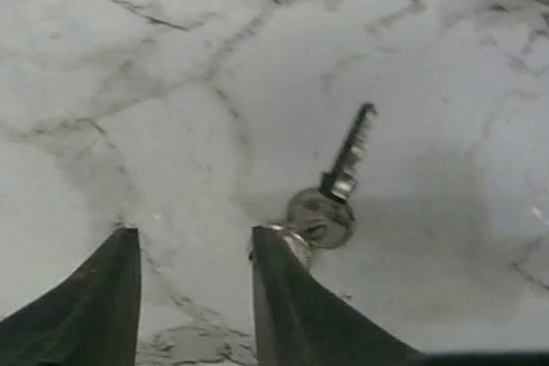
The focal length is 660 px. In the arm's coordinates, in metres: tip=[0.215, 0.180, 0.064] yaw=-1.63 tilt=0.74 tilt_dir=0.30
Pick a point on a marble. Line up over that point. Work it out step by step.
Marble: pixel (19, 4)
Spot straight below the gripper: (255, 193)
Offset right in the image ≈ -0.075 m
Offset up in the image ≈ 0.057 m
Image right, in the arm's axes = (cos(yaw), sin(yaw)) = (cos(-1.63), sin(-1.63)) = (-0.059, -0.998)
Image up, in the arm's axes = (-sin(yaw), cos(yaw)) = (0.998, -0.059)
Move = offset right × image right + offset up × image up = -0.075 × (-0.059, -0.998) + 0.057 × (0.998, -0.059) = (0.061, 0.071) m
Goal = tip + move = (0.215, 0.180) + (0.061, 0.071) = (0.276, 0.251) m
Length of the move = √(0.061² + 0.071²) = 0.094 m
Lined up before the move (within 0.02 m)? 0.094 ≥ 0.02, so no
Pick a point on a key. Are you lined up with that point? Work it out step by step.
Key: pixel (321, 214)
Spot straight below the gripper: (255, 193)
Offset right in the image ≈ 0.020 m
Offset up in the image ≈ -0.005 m
Image right, in the arm's axes = (cos(yaw), sin(yaw)) = (cos(-1.63), sin(-1.63)) = (-0.059, -0.998)
Image up, in the arm's axes = (-sin(yaw), cos(yaw)) = (0.998, -0.059)
Move = offset right × image right + offset up × image up = 0.020 × (-0.059, -0.998) + (-0.005) × (0.998, -0.059) = (-0.006, -0.020) m
Goal = tip + move = (0.215, 0.180) + (-0.006, -0.020) = (0.209, 0.160) m
Length of the move = √((-0.006)² + (-0.020)²) = 0.021 m
Lined up (within 0.02 m)? 0.021 ≥ 0.02, so no
